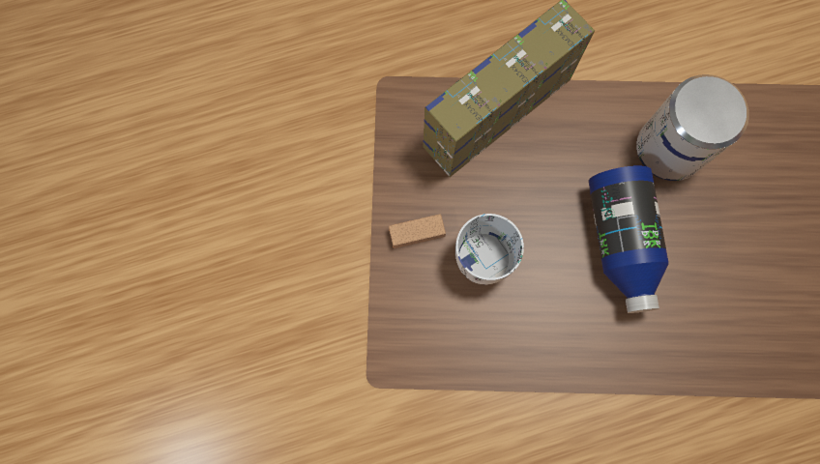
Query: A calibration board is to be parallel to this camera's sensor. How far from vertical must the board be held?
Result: 77 degrees
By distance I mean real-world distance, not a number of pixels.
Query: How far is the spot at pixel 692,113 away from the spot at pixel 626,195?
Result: 10 cm
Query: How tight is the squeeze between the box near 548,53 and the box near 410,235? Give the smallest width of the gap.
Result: 4 cm
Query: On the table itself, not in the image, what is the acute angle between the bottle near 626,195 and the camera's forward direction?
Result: 6 degrees
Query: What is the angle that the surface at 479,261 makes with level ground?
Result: 0 degrees
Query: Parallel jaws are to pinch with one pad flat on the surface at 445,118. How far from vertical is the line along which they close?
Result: 1 degree
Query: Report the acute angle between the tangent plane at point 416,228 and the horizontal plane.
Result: 0 degrees
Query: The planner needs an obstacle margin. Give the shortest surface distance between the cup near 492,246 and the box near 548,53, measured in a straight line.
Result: 6 cm
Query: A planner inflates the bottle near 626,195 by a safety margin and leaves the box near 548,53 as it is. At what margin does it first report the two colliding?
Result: 10 cm
